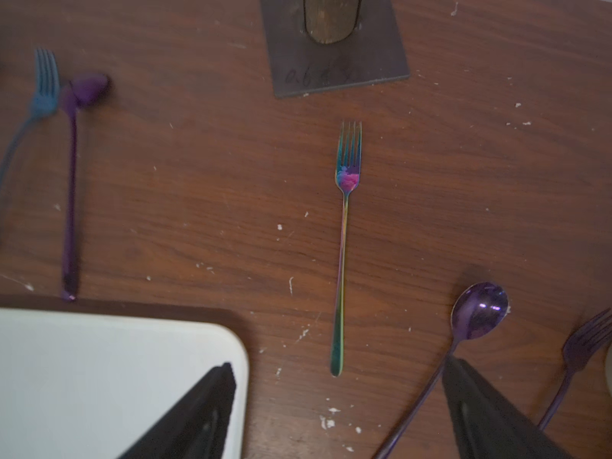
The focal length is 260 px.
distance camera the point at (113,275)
Around 25.0 cm

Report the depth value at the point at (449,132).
Around 25.1 cm

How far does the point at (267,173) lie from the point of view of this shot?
Around 25.5 cm

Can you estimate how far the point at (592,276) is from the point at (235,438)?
Around 34.7 cm

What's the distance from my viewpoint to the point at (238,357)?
Around 21.9 cm

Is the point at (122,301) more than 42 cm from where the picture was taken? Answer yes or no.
No

